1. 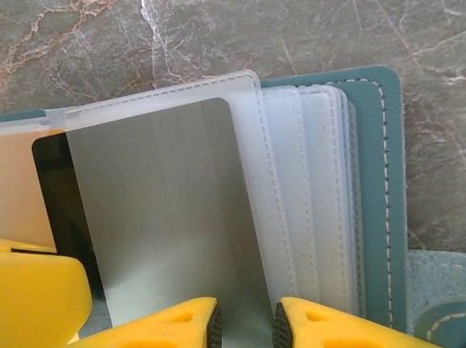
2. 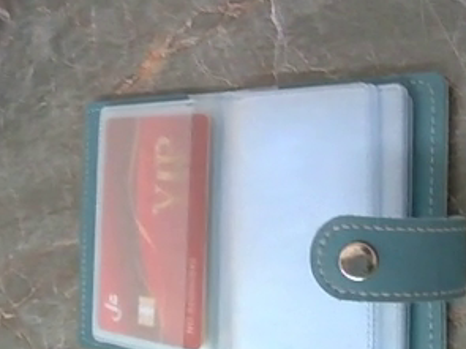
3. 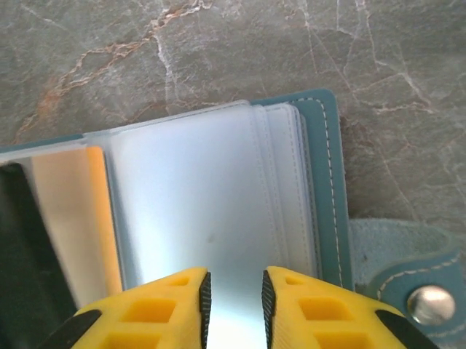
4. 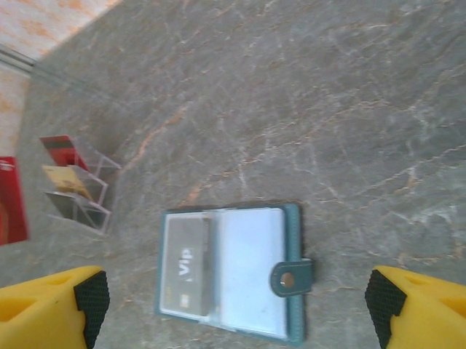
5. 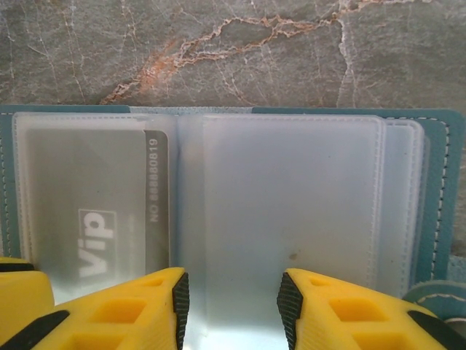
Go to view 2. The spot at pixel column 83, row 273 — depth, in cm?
Roughly 26.8 centimeters.
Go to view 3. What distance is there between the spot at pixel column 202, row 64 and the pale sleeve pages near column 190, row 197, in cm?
Roughly 4.8 centimeters.
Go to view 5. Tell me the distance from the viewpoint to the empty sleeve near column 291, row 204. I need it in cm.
Roughly 8.6 centimeters.
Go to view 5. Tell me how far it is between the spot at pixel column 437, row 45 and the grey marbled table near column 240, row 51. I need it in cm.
Roughly 5.7 centimeters.
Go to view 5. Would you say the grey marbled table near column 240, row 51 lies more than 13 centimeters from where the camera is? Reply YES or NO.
NO.
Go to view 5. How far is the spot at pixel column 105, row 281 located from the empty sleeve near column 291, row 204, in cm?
Roughly 7.1 centimeters.
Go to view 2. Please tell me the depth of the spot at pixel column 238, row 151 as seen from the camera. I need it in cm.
Roughly 21.3 centimeters.
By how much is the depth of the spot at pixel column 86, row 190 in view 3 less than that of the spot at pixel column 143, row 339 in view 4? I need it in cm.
18.8 centimeters.
